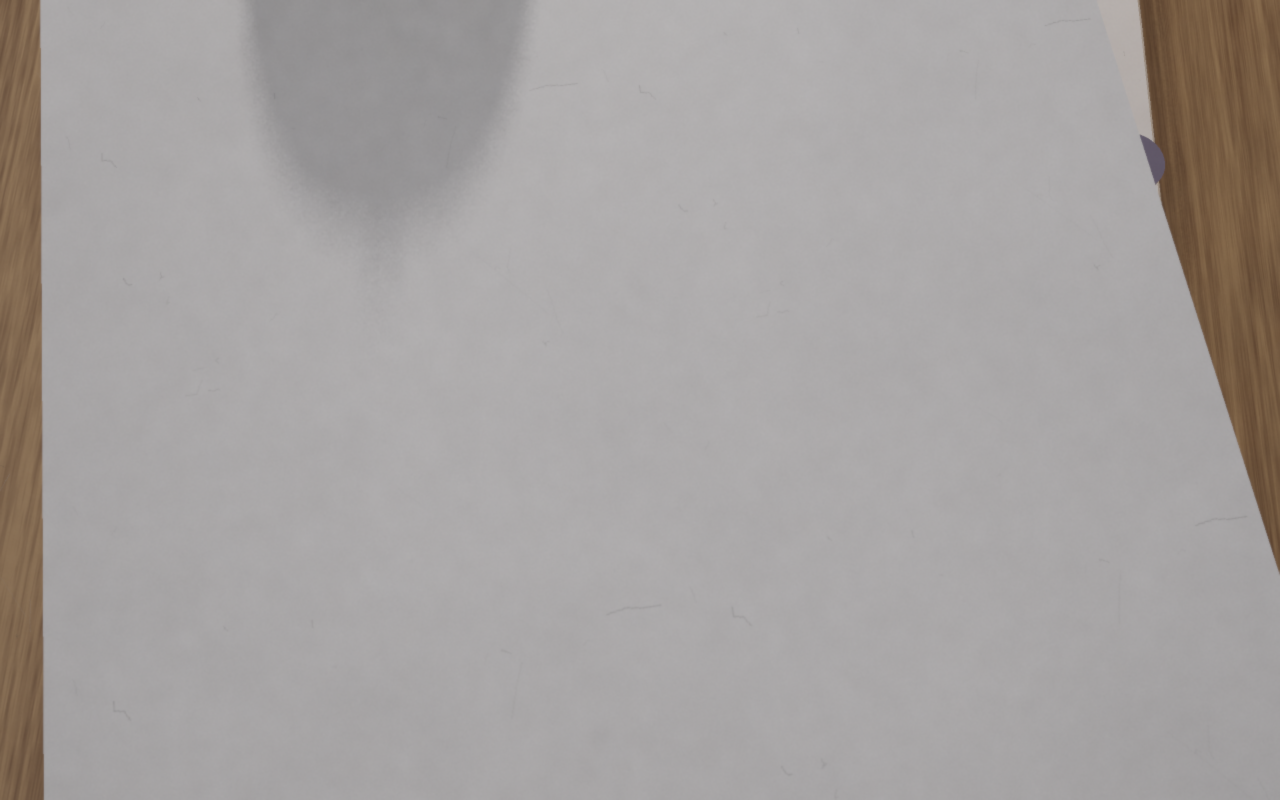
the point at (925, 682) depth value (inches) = 10.9
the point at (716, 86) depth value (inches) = 12.8
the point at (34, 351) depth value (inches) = 55.9
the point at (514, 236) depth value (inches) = 12.2
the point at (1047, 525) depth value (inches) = 11.4
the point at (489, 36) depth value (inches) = 13.0
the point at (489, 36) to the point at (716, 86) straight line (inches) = 2.3
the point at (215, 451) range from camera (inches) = 11.5
